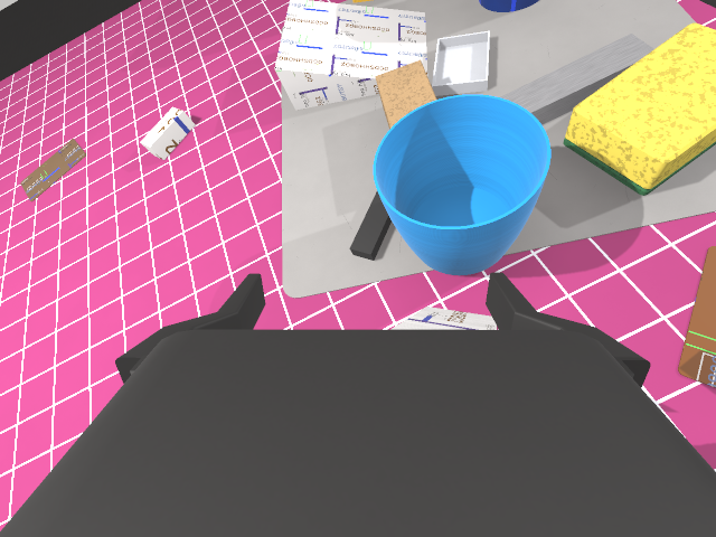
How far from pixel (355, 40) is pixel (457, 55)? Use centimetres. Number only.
10
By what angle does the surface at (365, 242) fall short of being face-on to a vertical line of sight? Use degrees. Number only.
0
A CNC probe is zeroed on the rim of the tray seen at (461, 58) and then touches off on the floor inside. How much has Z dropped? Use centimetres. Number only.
1
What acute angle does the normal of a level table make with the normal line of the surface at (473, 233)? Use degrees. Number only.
89
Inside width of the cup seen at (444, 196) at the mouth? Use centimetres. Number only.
9
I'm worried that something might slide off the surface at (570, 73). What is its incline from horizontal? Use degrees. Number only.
0
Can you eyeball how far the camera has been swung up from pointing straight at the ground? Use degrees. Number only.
30
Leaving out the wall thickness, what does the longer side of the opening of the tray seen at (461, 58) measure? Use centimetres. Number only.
6
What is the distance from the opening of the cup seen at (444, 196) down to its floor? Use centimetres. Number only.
8
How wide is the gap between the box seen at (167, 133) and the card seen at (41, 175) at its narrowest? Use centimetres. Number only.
12
